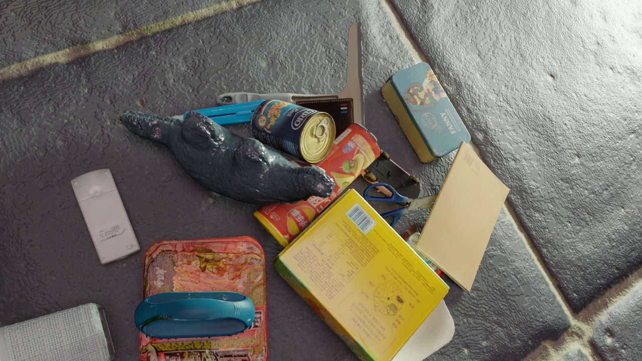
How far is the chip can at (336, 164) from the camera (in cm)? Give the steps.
Edge pixels: (267, 231), (371, 133)
Real size across the line of sight ~ 22.1 cm
Size in pixels = sqrt((371 - 267)**2 + (231 - 133)**2) = 143 px
Focal length ~ 460 px
Depth = focal length * real size / size in pixels = 460 * 22.1 / 143 = 71.1 cm
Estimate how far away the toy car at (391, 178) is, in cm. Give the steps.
Edge pixels: (371, 163), (415, 198)
Real size across the line of sight ~ 9.6 cm
Size in pixels = sqrt((415 - 371)**2 + (198 - 163)**2) = 56 px
Depth = focal length * real size / size in pixels = 460 * 9.6 / 56 = 78.9 cm
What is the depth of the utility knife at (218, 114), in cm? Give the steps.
Edge pixels: (173, 117), (259, 104)
Real size across the line of sight ~ 13.9 cm
Size in pixels = sqrt((259 - 173)**2 + (117 - 104)**2) = 87 px
Depth = focal length * real size / size in pixels = 460 * 13.9 / 87 = 73.5 cm
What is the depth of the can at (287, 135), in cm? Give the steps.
Edge pixels: (254, 111), (332, 144)
Real size across the line of sight ~ 12.8 cm
Size in pixels = sqrt((332 - 254)**2 + (144 - 111)**2) = 85 px
Depth = focal length * real size / size in pixels = 460 * 12.8 / 85 = 69.3 cm
